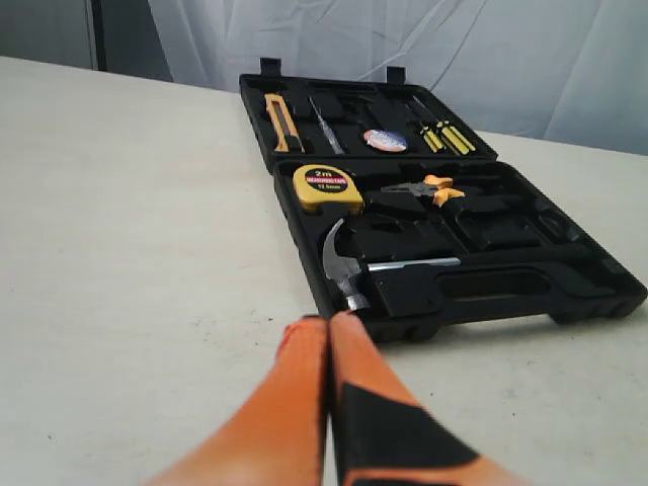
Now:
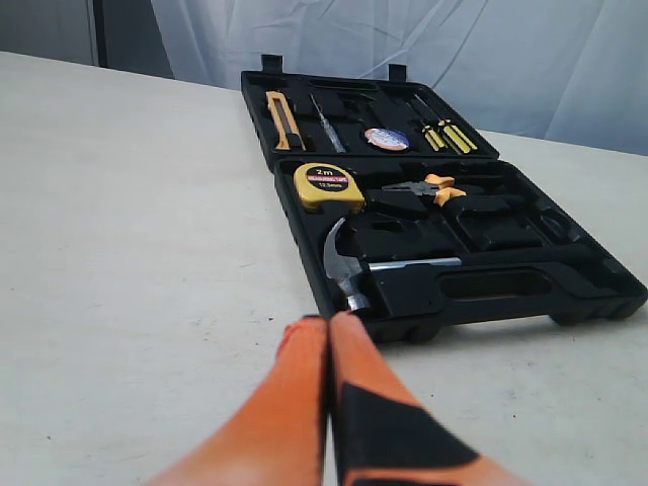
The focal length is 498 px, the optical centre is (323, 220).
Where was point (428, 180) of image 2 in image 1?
[427, 181]
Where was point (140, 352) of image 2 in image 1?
[140, 353]
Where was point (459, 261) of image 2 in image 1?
[458, 261]
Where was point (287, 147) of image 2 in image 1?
[286, 149]
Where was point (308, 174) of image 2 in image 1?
[307, 176]
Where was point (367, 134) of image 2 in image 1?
[365, 135]
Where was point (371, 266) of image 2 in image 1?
[370, 267]
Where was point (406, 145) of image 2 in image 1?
[405, 146]
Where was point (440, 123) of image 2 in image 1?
[439, 124]
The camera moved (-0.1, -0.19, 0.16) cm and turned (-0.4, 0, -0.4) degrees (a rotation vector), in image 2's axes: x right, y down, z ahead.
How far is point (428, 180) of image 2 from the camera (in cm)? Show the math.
Same point in image 1: (427, 181)
Lens distortion: small
Without the rotation = (427, 181) rotated by (0.4, 0, 0.4) degrees = (427, 178)
Disparity in y = 178 - 180 = -2 px, too small to triangulate
Depth: about 48.7 cm
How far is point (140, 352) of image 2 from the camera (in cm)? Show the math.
Same point in image 1: (140, 353)
Lens distortion: small
Without the rotation = (140, 353) rotated by (0.4, 0, 0.4) degrees = (139, 348)
Disparity in y = 348 - 352 = -4 px, too small to triangulate
Depth: about 30.5 cm
